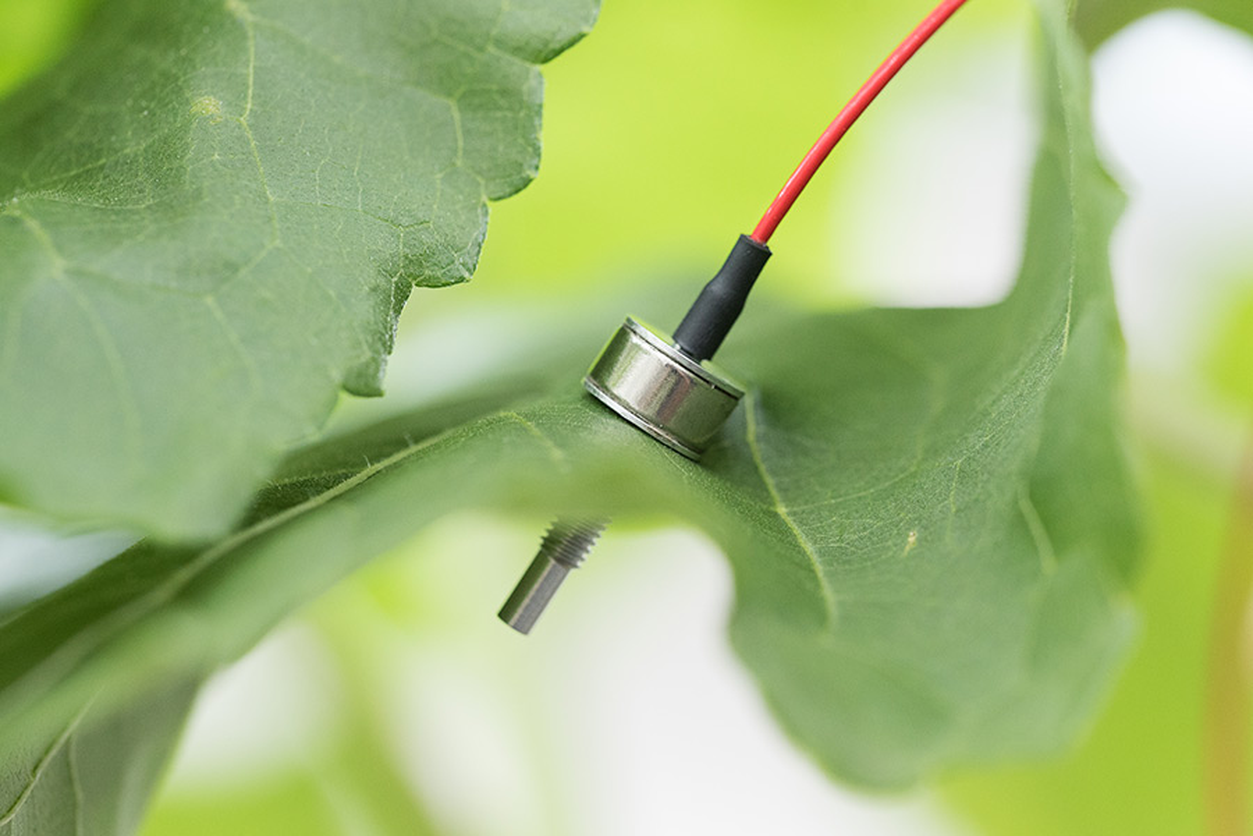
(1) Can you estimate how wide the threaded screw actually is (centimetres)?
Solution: 0.3 cm
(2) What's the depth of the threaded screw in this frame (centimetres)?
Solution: 14.9 cm
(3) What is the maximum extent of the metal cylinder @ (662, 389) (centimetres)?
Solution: 1.2 cm
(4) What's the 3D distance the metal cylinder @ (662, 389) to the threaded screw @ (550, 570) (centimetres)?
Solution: 1.9 cm
